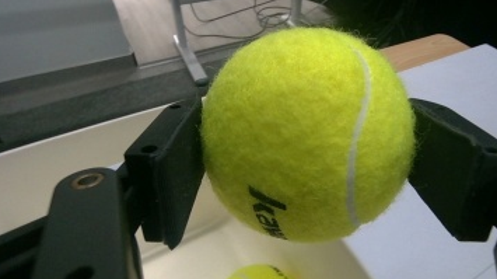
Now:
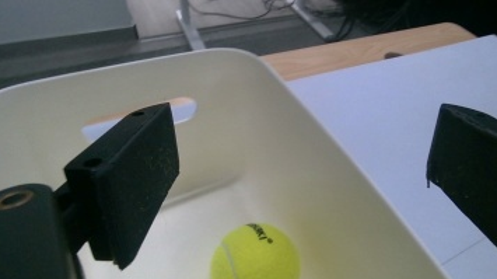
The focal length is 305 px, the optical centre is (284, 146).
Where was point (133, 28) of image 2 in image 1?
[132, 56]
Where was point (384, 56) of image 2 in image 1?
hidden
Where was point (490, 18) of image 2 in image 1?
[485, 22]
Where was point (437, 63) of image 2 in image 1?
[430, 79]
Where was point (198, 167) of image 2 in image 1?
hidden
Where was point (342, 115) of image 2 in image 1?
hidden
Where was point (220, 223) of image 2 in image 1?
[211, 270]
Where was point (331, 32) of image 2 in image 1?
hidden
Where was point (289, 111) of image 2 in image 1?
hidden
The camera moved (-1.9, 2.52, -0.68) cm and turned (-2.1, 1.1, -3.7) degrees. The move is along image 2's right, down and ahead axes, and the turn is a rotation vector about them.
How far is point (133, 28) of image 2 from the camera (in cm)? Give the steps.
Same point in image 1: (132, 56)
Lens distortion: small
With the camera's turn undone = (132, 56) rotated by (2.1, -1.1, 3.7) degrees = (129, 33)
Disparity in y = 33 - 28 = 5 px, too small to triangulate
Estimated depth ≈ 161.8 cm
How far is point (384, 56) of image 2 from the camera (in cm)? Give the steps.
Same point in image 1: hidden, so can't triangulate
Estimated depth ≈ 57.1 cm
